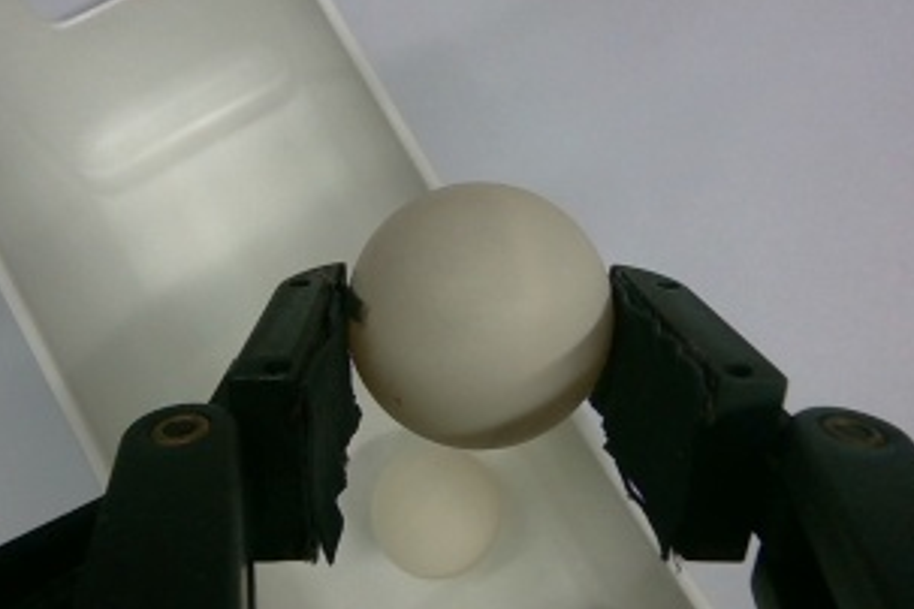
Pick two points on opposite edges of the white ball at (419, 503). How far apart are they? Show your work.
True size: about 4.0 cm
Edge pixels: (377, 482), (490, 539)
Apparent size = sqrt((490 - 377)^2 + (539 - 482)^2) = 127 px
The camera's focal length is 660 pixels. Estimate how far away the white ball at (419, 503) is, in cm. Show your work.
Depth = focal length * true size / apparent size = 660 * 4.0 / 127 = 20.8 cm
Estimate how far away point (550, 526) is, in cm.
22.3
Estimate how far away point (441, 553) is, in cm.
19.5
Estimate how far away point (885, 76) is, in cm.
25.3
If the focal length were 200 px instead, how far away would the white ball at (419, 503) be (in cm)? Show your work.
Depth = focal length * true size / apparent size = 200 * 4.0 / 127 = 6.3 cm
